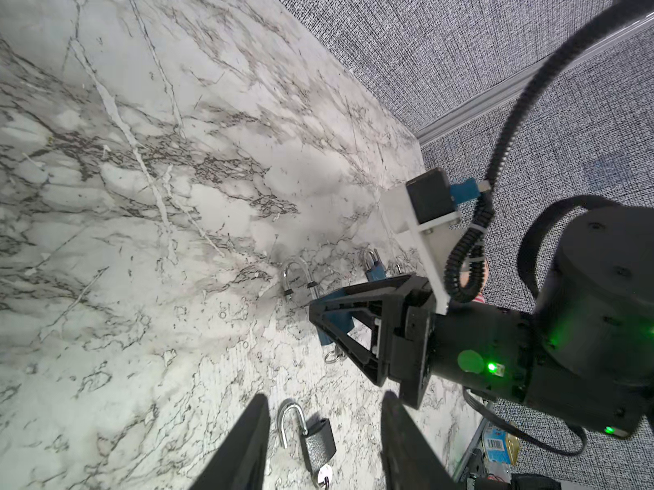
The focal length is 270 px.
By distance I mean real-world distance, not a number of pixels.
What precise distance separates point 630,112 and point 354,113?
1.979 ft

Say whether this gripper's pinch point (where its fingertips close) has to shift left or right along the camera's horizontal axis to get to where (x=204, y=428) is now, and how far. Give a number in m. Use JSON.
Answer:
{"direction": "left", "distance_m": 0.083}

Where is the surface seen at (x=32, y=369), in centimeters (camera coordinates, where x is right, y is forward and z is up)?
(-14.8, 13.5, -5.9)

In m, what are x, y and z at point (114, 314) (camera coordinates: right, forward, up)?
(-0.130, 0.165, -0.040)

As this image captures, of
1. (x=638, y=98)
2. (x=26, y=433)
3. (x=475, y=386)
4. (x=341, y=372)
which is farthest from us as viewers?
(x=638, y=98)

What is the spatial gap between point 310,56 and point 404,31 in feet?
0.777

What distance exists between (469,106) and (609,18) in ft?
2.481

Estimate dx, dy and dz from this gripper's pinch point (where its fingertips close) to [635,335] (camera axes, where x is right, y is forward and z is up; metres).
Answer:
(0.123, 0.015, 0.020)

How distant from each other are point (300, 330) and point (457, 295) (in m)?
0.154

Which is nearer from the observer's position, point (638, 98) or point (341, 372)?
point (341, 372)

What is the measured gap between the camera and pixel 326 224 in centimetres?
35.8

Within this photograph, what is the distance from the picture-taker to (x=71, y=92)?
180 mm

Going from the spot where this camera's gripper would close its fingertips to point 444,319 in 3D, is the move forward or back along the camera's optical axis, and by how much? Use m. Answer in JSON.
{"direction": "forward", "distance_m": 0.098}

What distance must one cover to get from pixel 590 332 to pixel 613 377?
27 millimetres

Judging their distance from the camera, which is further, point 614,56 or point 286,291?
point 614,56

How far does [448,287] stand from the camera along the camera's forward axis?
0.601 ft

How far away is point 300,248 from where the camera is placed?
30.9cm

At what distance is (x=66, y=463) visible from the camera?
134 millimetres

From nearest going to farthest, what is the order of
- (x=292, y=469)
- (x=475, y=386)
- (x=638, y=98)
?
(x=475, y=386), (x=292, y=469), (x=638, y=98)

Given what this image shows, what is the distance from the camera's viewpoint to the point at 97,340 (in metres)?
0.156

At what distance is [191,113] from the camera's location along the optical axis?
24.5 centimetres

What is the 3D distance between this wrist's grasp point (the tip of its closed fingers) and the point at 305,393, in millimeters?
186

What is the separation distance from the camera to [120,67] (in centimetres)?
20.9

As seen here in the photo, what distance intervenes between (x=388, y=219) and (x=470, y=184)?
0.058 metres

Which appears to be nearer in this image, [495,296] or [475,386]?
[475,386]

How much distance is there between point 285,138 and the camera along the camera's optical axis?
341mm

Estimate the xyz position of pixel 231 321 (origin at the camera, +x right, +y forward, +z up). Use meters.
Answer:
(-0.078, 0.222, -0.059)
